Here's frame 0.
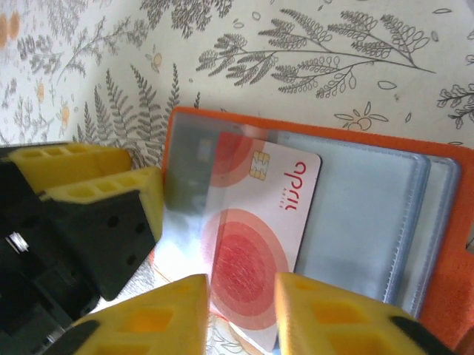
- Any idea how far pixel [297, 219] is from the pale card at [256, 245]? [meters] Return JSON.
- {"estimate_m": 0.025}
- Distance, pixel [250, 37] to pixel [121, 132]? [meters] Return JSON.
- {"estimate_m": 0.115}
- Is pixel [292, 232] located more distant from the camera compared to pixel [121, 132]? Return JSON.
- {"estimate": false}
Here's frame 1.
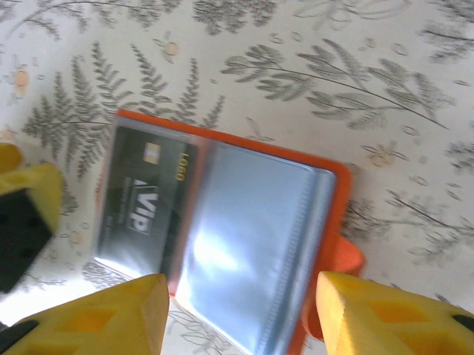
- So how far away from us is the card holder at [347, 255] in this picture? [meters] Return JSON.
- {"estimate_m": 0.135}
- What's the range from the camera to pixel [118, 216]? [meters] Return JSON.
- {"estimate_m": 0.174}
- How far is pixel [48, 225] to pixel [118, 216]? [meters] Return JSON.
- {"estimate_m": 0.037}
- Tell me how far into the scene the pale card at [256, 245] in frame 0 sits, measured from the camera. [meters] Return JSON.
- {"estimate_m": 0.132}
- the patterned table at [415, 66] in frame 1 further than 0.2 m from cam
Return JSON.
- {"estimate": false}
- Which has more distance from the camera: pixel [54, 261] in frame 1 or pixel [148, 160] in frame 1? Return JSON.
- {"estimate": "pixel [54, 261] in frame 1"}
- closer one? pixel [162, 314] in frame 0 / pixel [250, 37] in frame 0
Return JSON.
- {"estimate": "pixel [162, 314] in frame 0"}
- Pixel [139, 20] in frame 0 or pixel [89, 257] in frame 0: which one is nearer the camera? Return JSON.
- {"estimate": "pixel [89, 257] in frame 0"}
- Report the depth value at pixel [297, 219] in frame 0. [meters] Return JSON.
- {"estimate_m": 0.118}
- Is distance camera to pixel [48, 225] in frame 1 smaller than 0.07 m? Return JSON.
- {"estimate": false}
